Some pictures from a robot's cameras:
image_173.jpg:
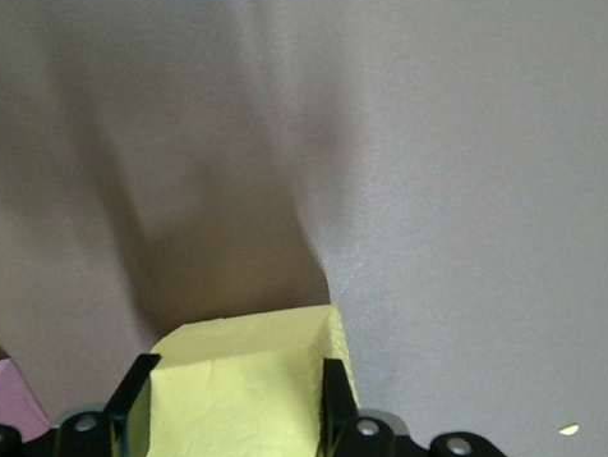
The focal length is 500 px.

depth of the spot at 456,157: 18.2 cm
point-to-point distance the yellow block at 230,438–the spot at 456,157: 12.1 cm
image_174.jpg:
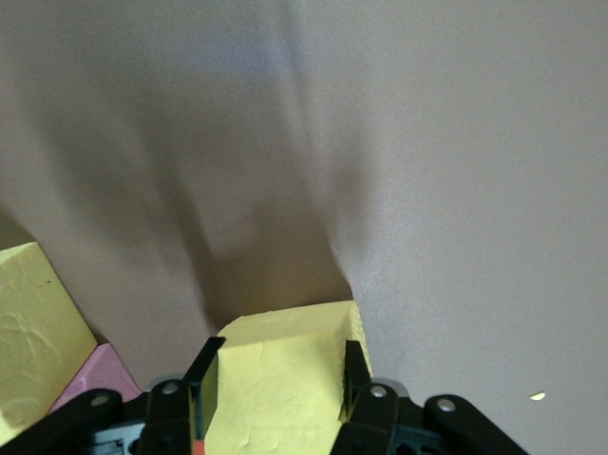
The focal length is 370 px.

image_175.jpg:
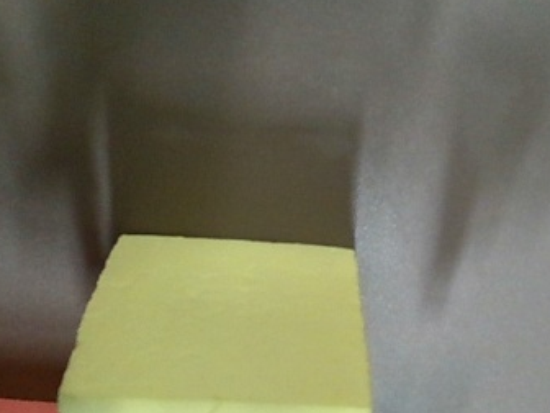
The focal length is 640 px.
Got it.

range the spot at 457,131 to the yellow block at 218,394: 8.4 cm
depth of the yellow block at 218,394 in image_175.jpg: 11.8 cm
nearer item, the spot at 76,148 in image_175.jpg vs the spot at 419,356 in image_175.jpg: the spot at 76,148 in image_175.jpg
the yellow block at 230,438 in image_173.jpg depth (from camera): 13.2 cm
